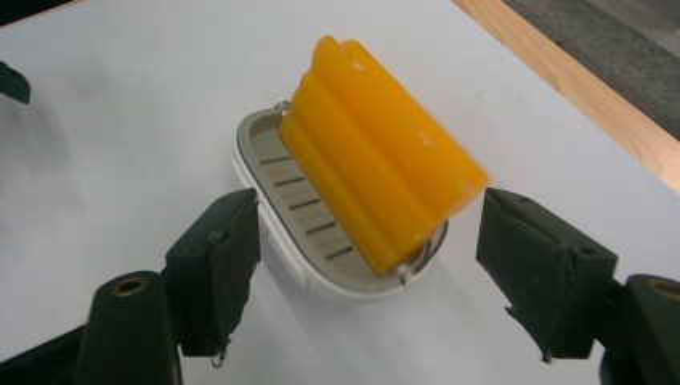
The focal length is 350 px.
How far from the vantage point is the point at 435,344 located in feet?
0.646

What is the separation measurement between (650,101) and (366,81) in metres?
1.390

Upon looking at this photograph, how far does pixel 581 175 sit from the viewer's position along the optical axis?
239 mm

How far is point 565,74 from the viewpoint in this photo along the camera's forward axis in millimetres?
288

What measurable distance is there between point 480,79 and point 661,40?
1451mm

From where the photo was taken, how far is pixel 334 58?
7.17 inches

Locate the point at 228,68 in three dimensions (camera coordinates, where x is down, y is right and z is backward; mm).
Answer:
(-102, -92, -287)

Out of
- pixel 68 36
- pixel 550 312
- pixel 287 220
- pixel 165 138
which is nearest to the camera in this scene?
pixel 550 312

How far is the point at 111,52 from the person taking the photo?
299mm

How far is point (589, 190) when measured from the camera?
23.5cm

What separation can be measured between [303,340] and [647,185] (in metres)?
0.250

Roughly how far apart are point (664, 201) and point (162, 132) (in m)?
0.356

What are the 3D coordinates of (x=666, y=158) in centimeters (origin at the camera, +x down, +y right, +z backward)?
(-2.5, 24.0, -25.4)

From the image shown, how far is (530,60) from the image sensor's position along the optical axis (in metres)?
0.297

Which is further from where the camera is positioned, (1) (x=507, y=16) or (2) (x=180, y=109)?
(1) (x=507, y=16)

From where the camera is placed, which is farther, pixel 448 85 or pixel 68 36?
pixel 68 36

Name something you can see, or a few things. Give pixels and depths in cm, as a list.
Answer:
- white soap dish [273,185]: 18.9 cm
- orange ridged soap bar [377,175]: 17.0 cm

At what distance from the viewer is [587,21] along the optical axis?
49.74 inches
